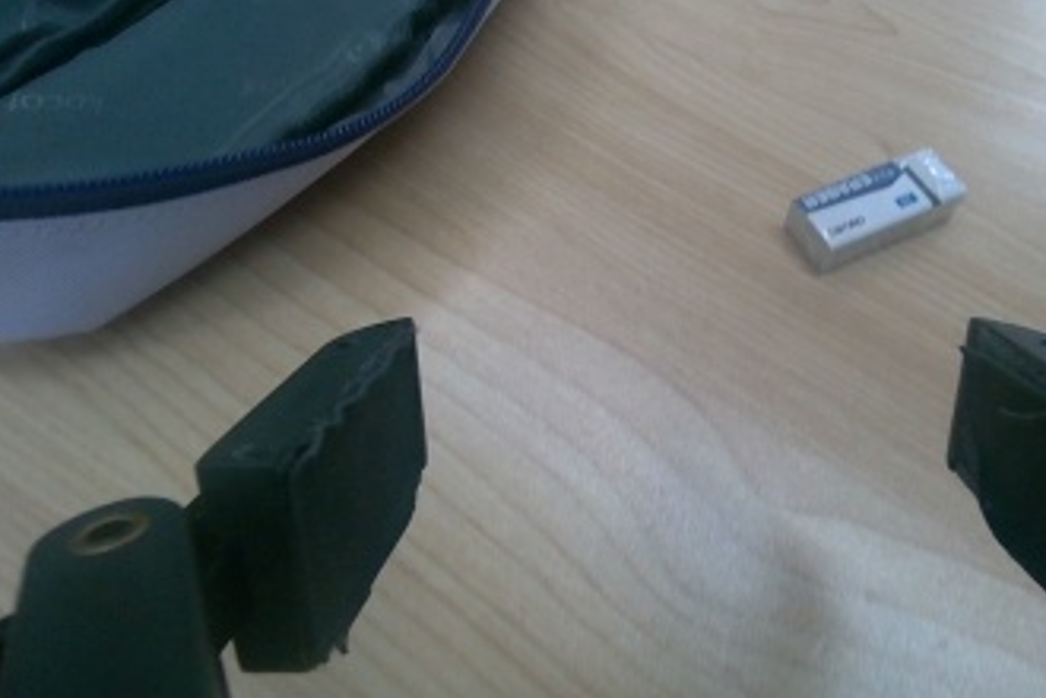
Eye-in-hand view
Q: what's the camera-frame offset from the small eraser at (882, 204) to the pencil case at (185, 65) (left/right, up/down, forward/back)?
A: 19.4cm to the left / 4.6cm up / 3.0cm forward
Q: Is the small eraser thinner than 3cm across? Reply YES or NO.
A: YES
